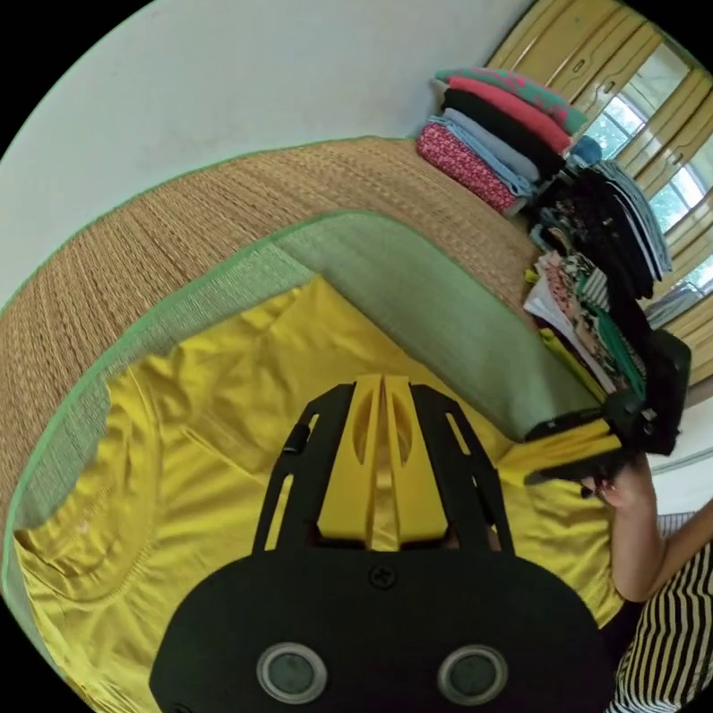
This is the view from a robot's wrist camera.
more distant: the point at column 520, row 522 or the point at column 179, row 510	The point at column 520, row 522
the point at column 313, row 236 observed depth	29.8cm
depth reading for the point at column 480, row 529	5.2cm
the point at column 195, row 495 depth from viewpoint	14.5cm
